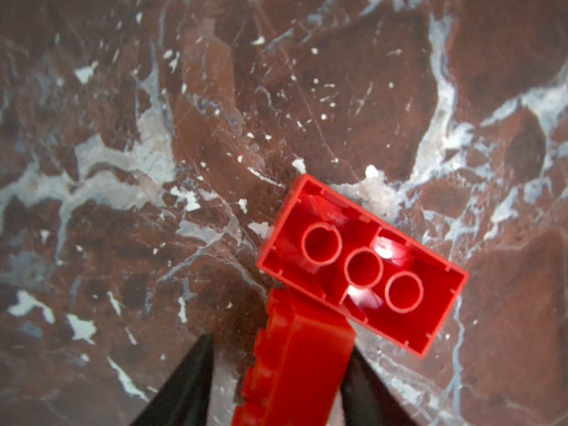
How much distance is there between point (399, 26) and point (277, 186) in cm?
7.7

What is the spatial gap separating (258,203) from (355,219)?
0.124 feet

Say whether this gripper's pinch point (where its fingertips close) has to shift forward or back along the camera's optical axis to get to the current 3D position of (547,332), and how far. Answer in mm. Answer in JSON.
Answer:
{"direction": "forward", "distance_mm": 19}

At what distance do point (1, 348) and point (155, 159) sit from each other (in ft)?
0.313

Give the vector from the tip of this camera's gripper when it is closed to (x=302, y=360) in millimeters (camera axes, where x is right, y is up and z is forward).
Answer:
(10, 10, -24)

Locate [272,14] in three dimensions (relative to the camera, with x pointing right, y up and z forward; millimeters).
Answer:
(-5, 72, 93)

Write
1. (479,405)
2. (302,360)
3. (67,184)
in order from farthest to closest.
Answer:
1. (479,405)
2. (67,184)
3. (302,360)

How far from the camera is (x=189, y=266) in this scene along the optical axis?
0.317 ft

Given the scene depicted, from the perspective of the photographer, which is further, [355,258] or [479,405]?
[479,405]

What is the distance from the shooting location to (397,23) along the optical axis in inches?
3.82

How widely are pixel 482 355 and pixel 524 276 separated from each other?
3.8cm

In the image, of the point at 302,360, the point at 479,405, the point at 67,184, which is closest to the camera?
the point at 302,360

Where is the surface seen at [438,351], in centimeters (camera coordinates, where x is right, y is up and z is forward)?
(6.8, -5.7, 10.9)

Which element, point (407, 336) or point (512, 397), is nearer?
point (407, 336)

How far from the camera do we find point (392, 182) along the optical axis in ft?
0.333

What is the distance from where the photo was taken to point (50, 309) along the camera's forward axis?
93 millimetres

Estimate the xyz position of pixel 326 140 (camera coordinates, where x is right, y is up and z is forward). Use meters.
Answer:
(0.017, 0.027, 0.098)

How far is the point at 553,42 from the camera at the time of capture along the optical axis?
0.103 m

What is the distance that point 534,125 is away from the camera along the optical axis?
10.5 centimetres

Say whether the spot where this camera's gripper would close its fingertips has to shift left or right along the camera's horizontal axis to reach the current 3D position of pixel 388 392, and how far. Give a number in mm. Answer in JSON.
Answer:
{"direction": "right", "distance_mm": 32}

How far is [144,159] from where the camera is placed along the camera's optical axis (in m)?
0.092

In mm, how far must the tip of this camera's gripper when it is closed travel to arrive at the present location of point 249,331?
12

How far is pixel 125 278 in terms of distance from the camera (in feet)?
0.311

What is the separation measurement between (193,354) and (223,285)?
26 mm

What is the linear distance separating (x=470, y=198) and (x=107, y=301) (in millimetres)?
157

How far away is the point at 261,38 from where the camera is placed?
0.093 metres
